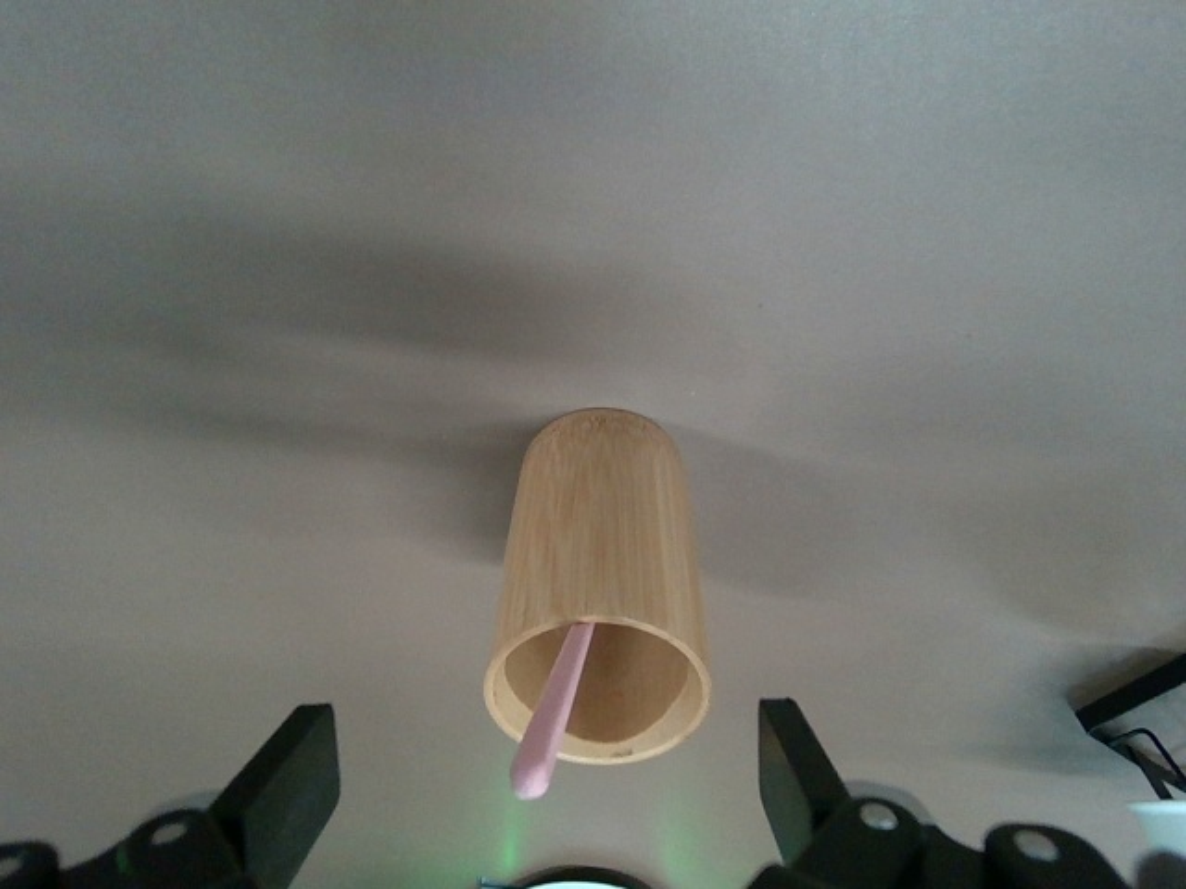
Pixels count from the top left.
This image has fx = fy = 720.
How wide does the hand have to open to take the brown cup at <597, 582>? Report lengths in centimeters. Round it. ~8 centimeters
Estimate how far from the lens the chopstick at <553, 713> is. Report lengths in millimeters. ~208 millimeters
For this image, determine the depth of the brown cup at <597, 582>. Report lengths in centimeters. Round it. ~25 centimeters
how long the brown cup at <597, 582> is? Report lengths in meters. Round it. ~0.15 meters
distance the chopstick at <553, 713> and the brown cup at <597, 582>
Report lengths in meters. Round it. ~0.05 meters
